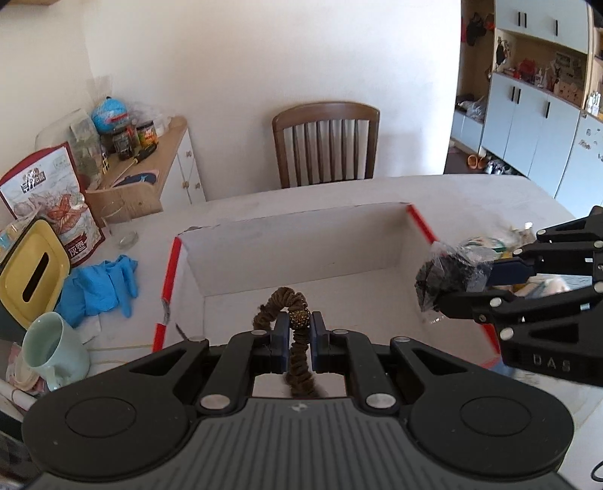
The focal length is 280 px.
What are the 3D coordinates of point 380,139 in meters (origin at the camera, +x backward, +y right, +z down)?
(-1.234, 0.390, -0.534)

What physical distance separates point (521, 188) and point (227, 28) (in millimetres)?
1092

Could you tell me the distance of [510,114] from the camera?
173.7cm

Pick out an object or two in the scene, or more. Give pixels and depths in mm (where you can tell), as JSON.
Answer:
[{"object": "pale green mug", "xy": [52, 350]}, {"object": "yellow tissue box", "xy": [34, 271]}, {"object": "pale table", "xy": [471, 196], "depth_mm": 530}, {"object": "snack bag", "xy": [56, 204]}, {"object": "wooden chair", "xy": [326, 143], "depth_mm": 1130}, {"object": "beaded ball", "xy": [299, 318]}]

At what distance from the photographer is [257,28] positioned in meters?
0.801

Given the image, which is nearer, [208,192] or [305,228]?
[305,228]

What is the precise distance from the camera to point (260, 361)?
9.2 centimetres

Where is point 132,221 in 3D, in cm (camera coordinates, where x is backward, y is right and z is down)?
(-52.4, -35.1, -6.4)

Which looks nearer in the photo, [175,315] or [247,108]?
[175,315]

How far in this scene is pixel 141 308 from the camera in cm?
35.9

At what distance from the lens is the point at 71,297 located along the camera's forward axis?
32.6cm

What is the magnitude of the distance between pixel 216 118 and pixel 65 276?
86.4cm

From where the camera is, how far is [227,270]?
0.347 meters

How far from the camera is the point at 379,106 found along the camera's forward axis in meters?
1.119

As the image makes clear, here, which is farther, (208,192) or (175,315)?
(208,192)

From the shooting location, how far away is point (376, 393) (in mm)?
62

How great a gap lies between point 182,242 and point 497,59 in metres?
2.942

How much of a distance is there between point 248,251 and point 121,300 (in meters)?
0.209
